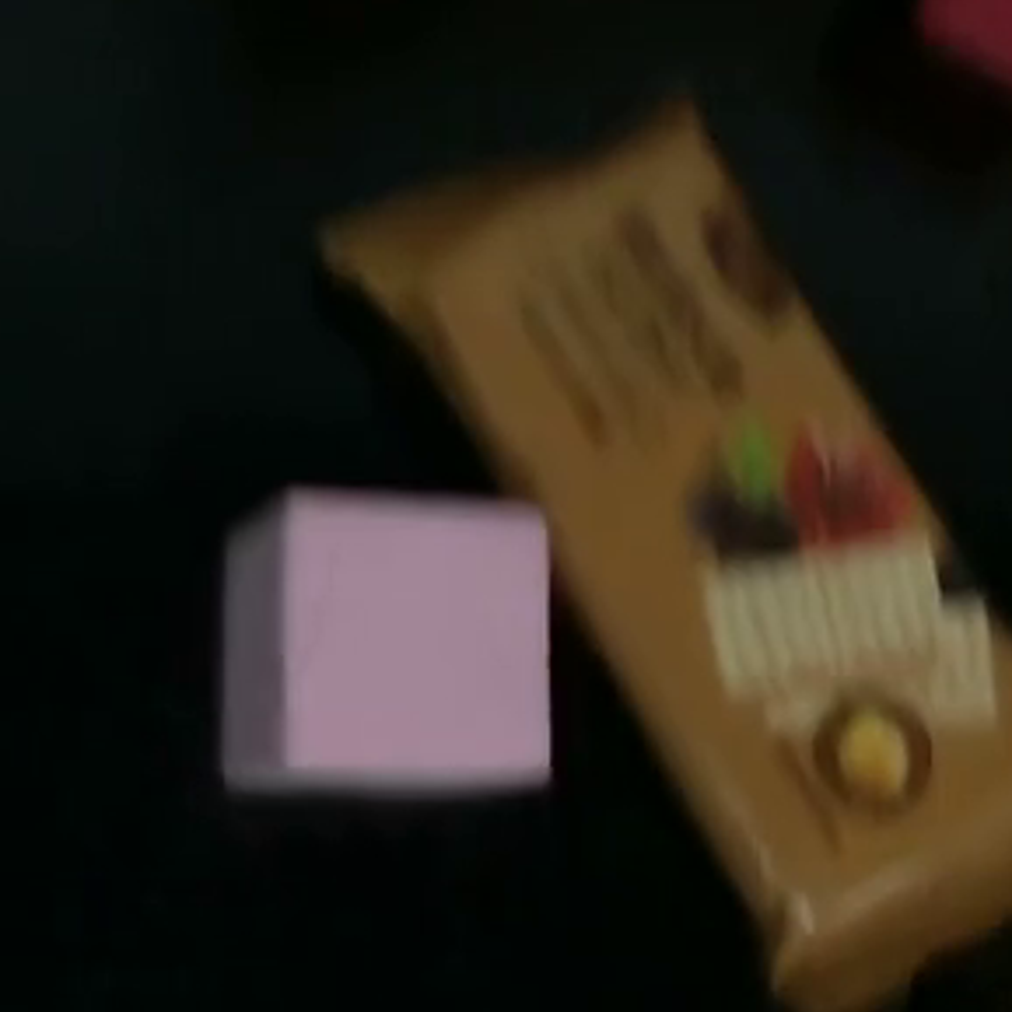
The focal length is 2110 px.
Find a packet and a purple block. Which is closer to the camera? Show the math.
Packet: at (887, 779), depth ≈ 30.2 cm
Purple block: at (379, 614), depth ≈ 27.4 cm
Depths: 27.4 < 30.2
Closer to the camera: purple block
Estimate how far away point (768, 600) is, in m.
0.302
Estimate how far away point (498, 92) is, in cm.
33.1
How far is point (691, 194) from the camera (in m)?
0.314
